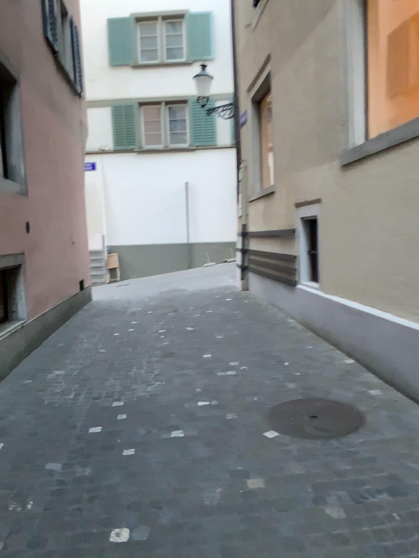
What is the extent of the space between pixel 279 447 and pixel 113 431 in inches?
46.8

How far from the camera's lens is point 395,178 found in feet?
12.5

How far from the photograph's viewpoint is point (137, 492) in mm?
2555

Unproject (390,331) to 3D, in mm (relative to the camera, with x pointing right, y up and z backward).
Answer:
(1530, -492, -3910)

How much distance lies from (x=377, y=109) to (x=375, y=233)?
1231mm

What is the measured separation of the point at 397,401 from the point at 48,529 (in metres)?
2.57

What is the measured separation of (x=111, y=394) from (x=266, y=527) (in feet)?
7.14

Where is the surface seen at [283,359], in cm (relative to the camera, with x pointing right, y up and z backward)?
(77, -89, -478)

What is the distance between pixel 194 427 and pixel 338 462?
3.44 feet

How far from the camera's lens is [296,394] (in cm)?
381

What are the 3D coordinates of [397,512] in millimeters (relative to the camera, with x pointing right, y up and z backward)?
(914, -1161, -2254)

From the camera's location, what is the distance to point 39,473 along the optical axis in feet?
9.18

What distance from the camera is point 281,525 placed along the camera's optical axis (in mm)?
2211

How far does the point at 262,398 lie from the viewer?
148 inches

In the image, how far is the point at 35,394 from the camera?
160 inches

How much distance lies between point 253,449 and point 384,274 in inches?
79.7

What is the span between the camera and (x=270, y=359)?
4.81m

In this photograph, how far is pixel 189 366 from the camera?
4766mm
